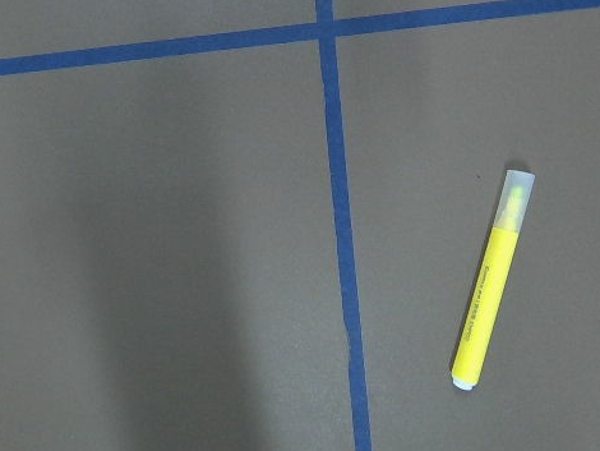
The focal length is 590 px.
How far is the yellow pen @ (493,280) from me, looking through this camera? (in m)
0.358 m
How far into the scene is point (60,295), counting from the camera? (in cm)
36.8 cm
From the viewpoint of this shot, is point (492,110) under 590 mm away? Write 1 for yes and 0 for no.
1
